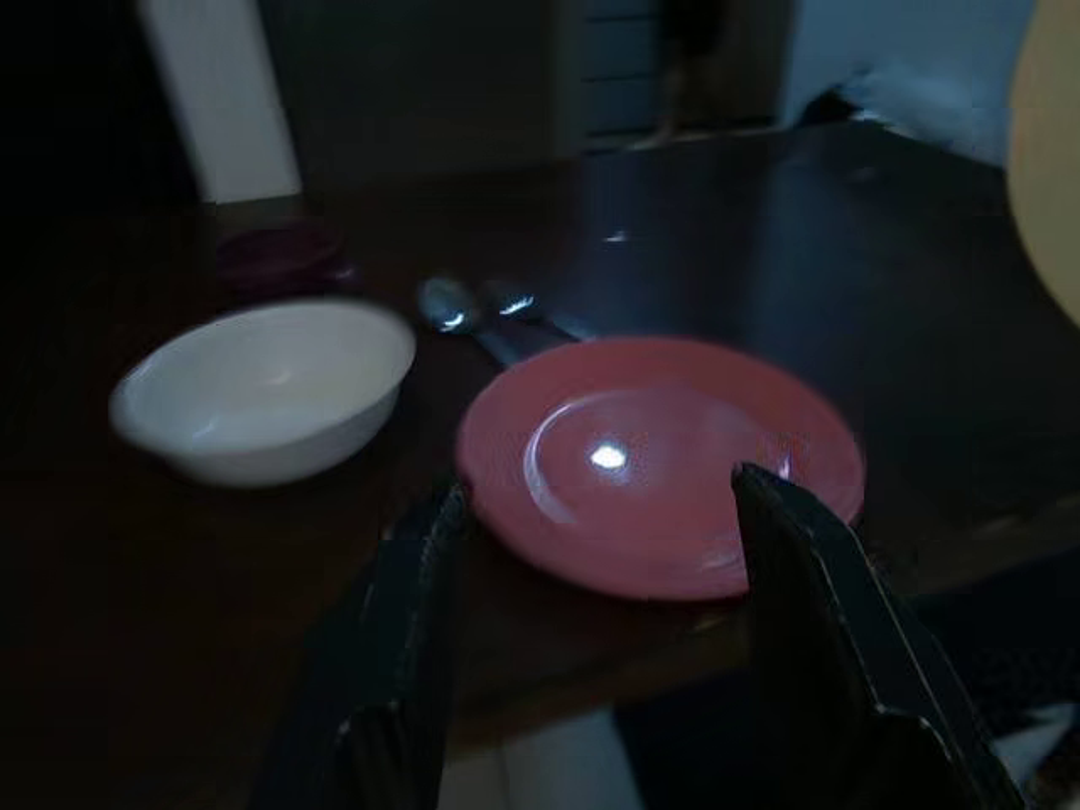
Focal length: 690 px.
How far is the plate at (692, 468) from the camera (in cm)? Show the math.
Actual size: about 19.9 cm
Edge pixels: (459, 468), (863, 468)
Size in the image = 863 - 459 = 404 px
Distance from the camera = focal length * actual size / size in the image = 690 * 19.9 / 404 = 34.0 cm
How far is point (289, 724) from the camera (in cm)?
6.3
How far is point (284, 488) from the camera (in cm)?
36.3
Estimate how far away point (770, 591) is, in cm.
9.2
